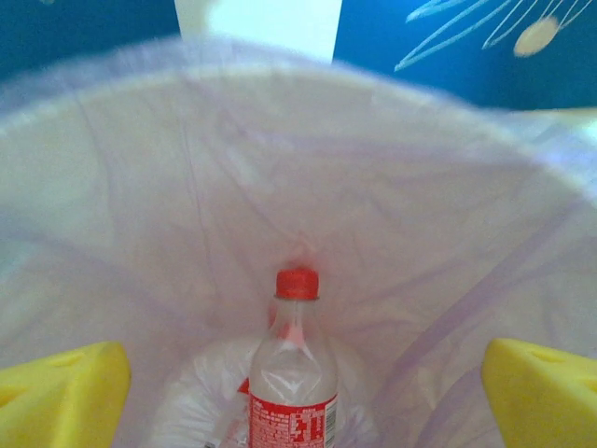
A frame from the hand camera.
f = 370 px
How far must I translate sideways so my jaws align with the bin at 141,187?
Just about 77 mm left.
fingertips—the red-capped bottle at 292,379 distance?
It's 161 mm.
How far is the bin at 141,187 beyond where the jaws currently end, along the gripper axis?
94 mm from the fingertips.
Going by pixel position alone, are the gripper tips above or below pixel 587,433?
The gripper tips appear above pixel 587,433 in the camera image.
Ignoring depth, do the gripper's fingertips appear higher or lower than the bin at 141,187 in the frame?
The gripper's fingertips are lower in the frame.
